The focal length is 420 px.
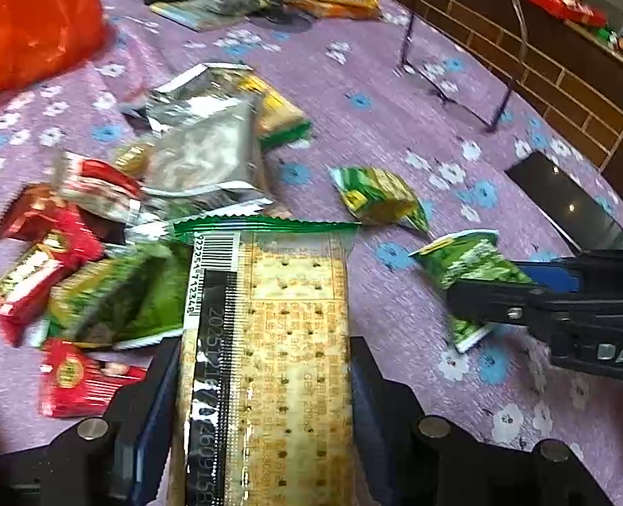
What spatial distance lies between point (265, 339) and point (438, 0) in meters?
1.269

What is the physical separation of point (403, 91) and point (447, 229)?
7.42 inches

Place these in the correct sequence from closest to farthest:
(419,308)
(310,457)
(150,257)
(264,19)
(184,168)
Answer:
(310,457)
(150,257)
(184,168)
(419,308)
(264,19)

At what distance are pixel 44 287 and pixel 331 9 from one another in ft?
1.634

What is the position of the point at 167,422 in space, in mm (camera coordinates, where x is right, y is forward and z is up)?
(-32, 87, -40)

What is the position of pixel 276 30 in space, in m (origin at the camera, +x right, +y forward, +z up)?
(-0.036, 0.440, 0.262)

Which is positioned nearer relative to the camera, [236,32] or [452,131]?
[452,131]

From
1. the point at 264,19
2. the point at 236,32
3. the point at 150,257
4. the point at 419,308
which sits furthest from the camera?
the point at 264,19

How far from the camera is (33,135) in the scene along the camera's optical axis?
0.821ft

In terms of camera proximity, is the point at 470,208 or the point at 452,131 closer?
the point at 470,208

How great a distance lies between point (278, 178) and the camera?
0.882 feet

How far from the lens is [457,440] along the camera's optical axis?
0.075 m

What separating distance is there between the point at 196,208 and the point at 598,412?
0.858ft

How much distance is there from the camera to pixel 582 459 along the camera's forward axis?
0.178 m

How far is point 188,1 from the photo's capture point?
45.8 cm

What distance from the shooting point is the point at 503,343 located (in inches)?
8.56

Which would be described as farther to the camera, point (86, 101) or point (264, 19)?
point (264, 19)

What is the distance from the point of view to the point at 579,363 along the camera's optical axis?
0.389 ft

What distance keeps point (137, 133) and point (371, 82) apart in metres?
0.234

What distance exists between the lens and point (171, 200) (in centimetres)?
19.0

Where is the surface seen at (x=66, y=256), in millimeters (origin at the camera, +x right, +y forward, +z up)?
(-113, 171, -2)

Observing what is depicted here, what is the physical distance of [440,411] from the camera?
0.607ft

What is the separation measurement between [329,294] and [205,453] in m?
0.054
